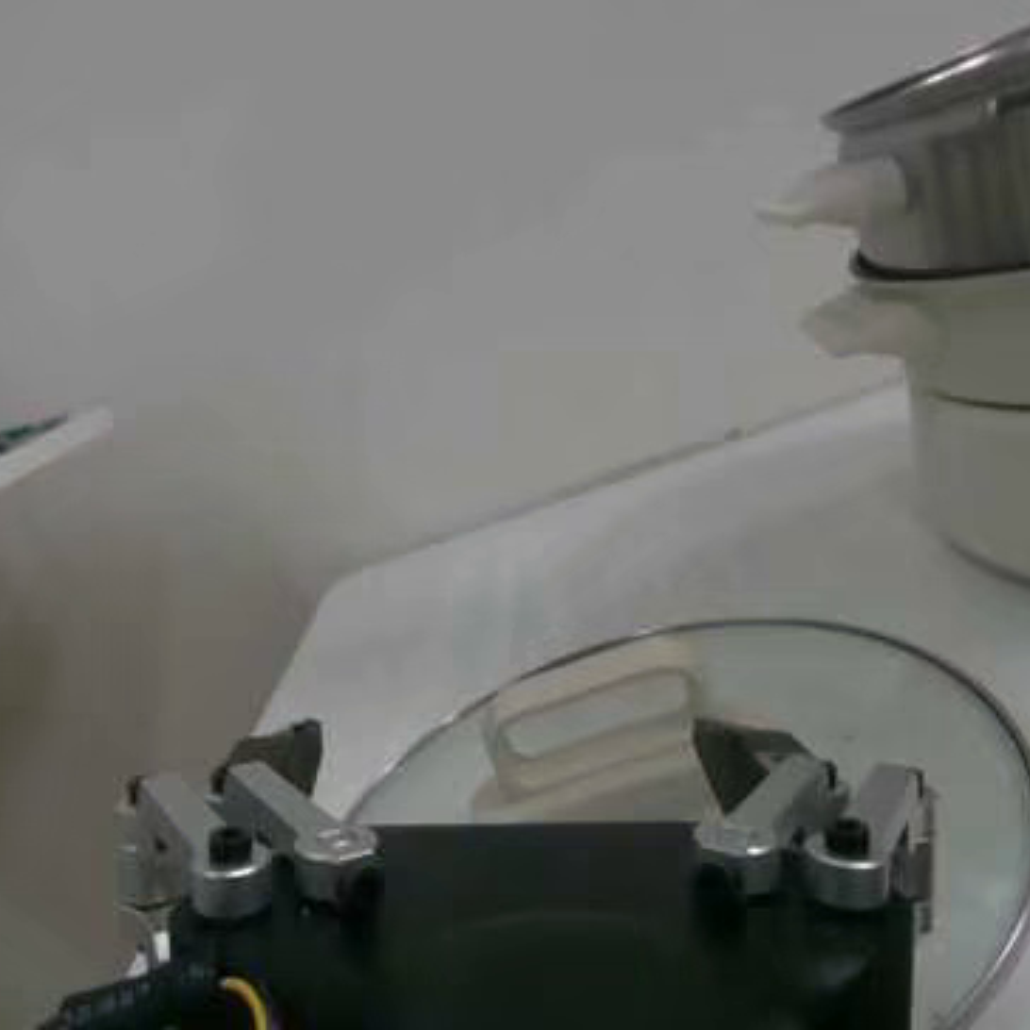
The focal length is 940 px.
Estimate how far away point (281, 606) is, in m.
0.842
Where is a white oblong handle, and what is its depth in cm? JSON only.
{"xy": [844, 193], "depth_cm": 38.1}
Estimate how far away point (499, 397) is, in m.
0.759
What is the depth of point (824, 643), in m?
0.426
